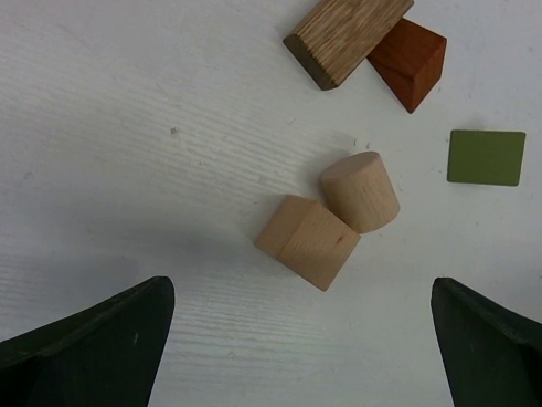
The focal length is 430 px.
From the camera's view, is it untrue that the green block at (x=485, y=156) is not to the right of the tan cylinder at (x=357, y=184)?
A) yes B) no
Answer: A
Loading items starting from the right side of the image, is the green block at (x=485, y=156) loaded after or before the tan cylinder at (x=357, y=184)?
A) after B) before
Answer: B
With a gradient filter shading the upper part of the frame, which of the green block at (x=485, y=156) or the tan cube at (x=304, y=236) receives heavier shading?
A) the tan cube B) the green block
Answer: B
